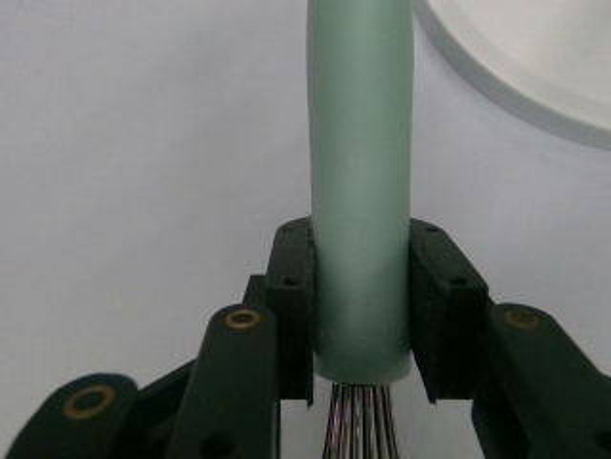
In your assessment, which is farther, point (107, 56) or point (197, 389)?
point (107, 56)

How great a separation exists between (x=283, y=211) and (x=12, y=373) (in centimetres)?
11.6

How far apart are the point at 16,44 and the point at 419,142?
18.6 centimetres

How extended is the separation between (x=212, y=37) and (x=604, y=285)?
0.606 feet

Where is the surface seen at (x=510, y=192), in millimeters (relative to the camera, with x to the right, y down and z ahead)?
(78, -14, 155)

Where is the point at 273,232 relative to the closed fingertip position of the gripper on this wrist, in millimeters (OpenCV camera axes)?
(-24, -6, 45)

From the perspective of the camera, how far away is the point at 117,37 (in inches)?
7.37

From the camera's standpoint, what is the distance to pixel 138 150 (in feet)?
0.56

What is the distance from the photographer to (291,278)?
0.260ft

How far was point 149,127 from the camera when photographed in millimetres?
174

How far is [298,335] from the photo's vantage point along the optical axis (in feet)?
0.25

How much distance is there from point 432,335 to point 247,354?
0.04m

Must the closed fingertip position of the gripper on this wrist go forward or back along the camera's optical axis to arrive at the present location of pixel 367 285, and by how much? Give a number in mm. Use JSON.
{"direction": "back", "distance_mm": 23}

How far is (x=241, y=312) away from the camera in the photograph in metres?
0.07

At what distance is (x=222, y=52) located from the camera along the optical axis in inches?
7.11

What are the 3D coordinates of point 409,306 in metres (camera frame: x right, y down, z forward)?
(0.024, 0.017, 0.093)

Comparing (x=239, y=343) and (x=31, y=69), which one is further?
(x=31, y=69)

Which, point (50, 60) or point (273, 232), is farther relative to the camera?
point (50, 60)

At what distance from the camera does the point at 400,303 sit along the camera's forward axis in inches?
3.62

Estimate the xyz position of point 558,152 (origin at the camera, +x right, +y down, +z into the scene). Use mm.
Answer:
(98, -30, 158)

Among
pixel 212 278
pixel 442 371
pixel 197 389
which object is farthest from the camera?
pixel 212 278

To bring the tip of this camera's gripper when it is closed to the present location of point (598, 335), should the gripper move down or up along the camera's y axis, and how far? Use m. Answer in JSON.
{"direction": "down", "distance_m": 0.029}

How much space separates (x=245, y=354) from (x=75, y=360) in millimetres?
120

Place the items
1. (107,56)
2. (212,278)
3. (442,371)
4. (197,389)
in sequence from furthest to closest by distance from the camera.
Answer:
(107,56) → (212,278) → (442,371) → (197,389)

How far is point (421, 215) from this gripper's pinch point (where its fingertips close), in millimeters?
54

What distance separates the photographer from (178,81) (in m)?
0.18

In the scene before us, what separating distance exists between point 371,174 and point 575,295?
0.10 m
